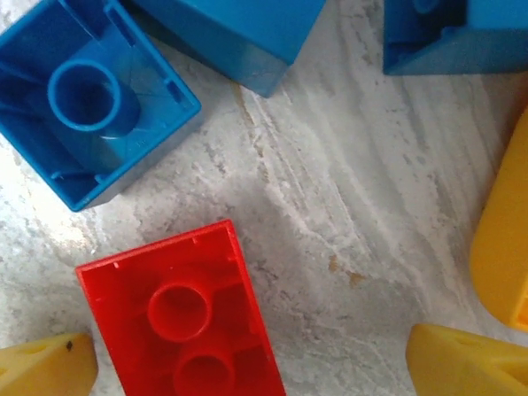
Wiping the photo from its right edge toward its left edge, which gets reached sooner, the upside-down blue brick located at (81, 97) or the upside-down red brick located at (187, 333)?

the upside-down red brick

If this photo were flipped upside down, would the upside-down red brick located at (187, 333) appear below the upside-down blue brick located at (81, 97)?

no

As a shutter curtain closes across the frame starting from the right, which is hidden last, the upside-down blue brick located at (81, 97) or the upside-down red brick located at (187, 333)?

the upside-down blue brick

